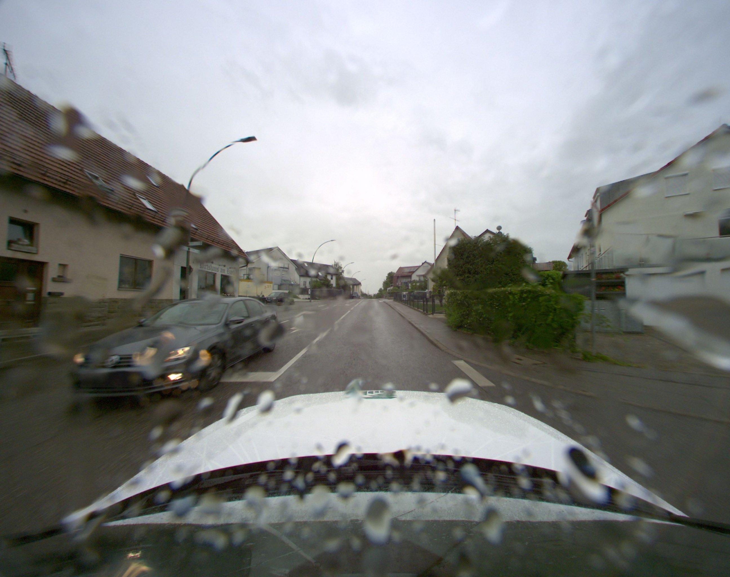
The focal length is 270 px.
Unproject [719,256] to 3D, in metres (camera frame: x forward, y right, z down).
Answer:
(11.00, 14.08, -1.20)

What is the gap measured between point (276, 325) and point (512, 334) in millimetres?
6209

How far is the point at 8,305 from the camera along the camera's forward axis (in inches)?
334

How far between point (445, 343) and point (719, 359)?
5352mm

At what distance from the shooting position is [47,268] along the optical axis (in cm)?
944

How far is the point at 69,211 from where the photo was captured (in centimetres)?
1008

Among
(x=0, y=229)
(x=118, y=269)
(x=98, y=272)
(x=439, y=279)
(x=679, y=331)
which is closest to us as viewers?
(x=0, y=229)

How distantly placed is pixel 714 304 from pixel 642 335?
5.23 meters

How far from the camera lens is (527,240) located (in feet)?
39.3

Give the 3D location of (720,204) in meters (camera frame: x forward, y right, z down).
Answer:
(14.31, 18.33, -4.26)

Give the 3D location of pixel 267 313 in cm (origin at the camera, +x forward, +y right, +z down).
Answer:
(697, -263, 68)

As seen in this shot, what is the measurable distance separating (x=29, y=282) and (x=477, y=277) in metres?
15.9

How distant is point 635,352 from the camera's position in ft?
20.7

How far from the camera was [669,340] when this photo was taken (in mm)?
7687

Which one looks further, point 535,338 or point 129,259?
point 129,259

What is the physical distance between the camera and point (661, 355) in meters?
5.96

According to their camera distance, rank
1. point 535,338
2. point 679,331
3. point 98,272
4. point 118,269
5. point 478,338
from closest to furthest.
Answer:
point 535,338 < point 478,338 < point 679,331 < point 98,272 < point 118,269

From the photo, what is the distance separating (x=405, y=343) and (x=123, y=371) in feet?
19.1

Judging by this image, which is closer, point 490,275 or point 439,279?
point 490,275

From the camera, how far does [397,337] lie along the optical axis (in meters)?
8.51

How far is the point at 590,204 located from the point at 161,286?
17877 mm

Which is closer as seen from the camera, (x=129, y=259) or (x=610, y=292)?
(x=610, y=292)

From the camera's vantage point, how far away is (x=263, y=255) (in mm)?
53263
